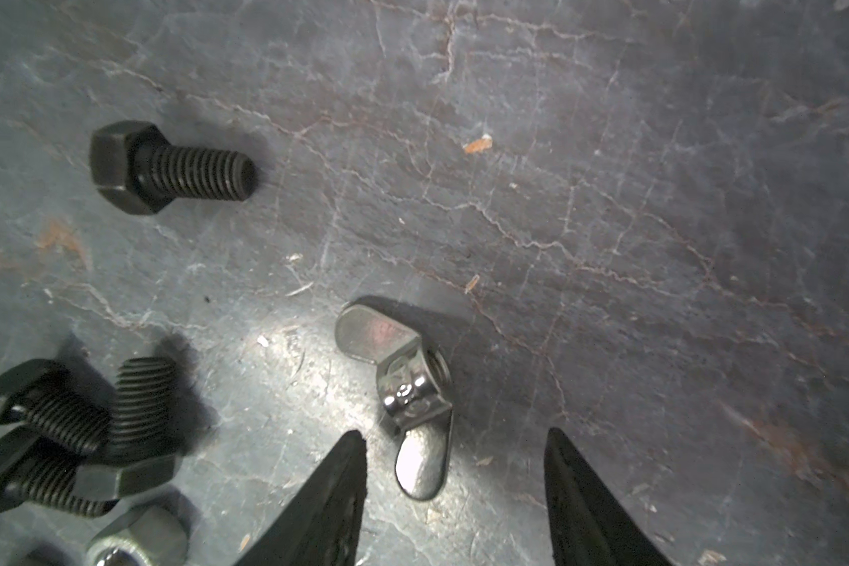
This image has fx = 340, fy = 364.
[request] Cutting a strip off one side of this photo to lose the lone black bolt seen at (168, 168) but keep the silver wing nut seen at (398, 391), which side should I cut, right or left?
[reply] left
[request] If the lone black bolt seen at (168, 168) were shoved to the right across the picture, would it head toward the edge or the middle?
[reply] the middle
